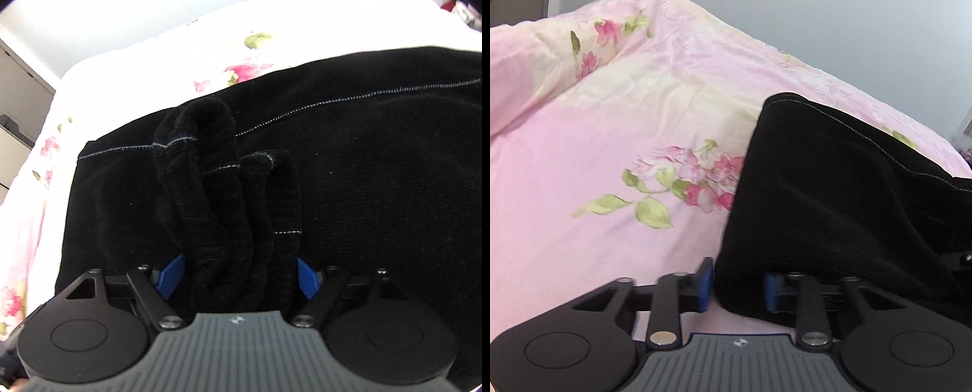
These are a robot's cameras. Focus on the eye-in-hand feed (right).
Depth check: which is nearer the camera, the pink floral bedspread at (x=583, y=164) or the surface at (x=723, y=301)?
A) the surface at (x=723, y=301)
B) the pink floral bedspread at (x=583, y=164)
A)
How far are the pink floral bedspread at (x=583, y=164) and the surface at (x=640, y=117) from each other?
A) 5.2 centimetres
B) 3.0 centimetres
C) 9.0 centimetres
C)
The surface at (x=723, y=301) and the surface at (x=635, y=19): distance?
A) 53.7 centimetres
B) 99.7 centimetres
A)
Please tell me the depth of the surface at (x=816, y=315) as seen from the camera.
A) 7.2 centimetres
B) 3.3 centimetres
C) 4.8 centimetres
A)
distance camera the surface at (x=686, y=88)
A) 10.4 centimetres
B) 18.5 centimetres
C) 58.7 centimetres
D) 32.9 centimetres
D)
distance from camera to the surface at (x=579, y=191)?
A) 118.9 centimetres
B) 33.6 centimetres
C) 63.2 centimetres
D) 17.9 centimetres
D)
